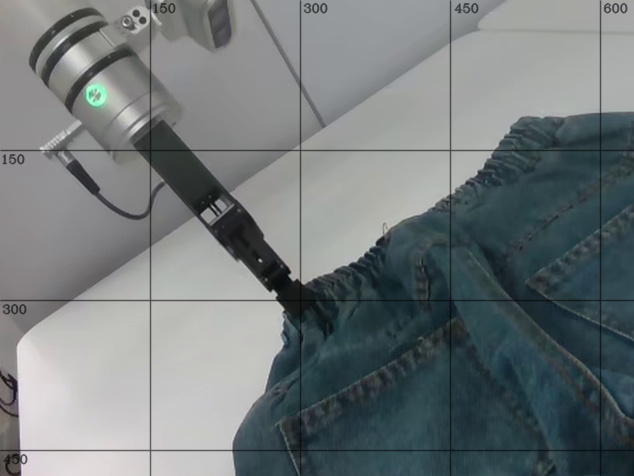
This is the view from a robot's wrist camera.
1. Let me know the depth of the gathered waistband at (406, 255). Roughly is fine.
53 cm
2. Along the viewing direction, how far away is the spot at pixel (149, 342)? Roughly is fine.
69 cm
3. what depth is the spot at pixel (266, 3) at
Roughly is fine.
88 cm
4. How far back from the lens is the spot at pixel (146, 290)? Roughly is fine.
79 cm
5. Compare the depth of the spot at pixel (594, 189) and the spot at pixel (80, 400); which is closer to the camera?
the spot at pixel (594, 189)
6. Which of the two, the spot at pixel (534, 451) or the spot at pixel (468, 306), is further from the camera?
the spot at pixel (468, 306)
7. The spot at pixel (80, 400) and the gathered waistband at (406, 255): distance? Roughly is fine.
31 cm
